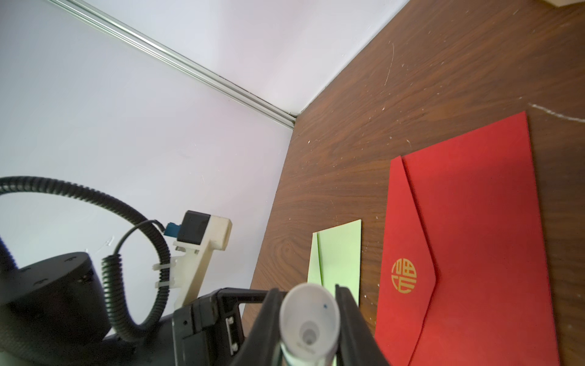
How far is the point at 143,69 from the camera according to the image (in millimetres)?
565

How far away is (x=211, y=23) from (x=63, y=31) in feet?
1.235

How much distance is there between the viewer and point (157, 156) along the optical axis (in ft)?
1.836

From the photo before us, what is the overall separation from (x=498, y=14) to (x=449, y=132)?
116 millimetres

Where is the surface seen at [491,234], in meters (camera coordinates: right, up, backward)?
(0.138, -0.033, -0.145)

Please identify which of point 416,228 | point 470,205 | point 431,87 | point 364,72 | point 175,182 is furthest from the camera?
point 175,182

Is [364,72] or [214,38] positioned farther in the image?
[214,38]

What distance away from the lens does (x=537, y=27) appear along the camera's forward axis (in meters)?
0.162

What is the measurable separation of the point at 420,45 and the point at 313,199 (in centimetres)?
29.2

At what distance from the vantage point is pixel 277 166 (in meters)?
0.714

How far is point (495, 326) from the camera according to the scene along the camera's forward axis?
12.6 centimetres

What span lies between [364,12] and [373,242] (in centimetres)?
39.5

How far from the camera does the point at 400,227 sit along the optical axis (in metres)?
0.214

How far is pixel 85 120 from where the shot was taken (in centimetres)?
49.9

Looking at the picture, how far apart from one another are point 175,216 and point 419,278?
0.596m

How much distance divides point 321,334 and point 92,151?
690mm

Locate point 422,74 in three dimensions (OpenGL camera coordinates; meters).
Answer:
(0.157, 0.133, -0.262)

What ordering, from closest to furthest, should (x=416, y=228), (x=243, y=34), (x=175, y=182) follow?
(x=416, y=228), (x=243, y=34), (x=175, y=182)

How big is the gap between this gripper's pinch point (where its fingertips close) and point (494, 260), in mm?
140

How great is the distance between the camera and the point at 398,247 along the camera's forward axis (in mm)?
208

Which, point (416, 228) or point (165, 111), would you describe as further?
point (165, 111)

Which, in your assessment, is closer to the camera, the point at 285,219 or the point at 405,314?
the point at 405,314

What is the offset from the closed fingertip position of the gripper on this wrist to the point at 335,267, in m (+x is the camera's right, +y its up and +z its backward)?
(0.048, -0.057, -0.188)

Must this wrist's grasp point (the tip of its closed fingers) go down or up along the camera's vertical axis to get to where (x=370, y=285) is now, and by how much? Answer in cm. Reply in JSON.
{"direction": "down", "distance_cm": 5.2}

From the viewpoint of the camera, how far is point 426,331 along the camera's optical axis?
0.159 m

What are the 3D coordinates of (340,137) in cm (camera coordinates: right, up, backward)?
(8.3, 9.2, -42.2)

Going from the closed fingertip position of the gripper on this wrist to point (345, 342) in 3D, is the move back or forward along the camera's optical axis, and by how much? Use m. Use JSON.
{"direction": "back", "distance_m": 0.030}
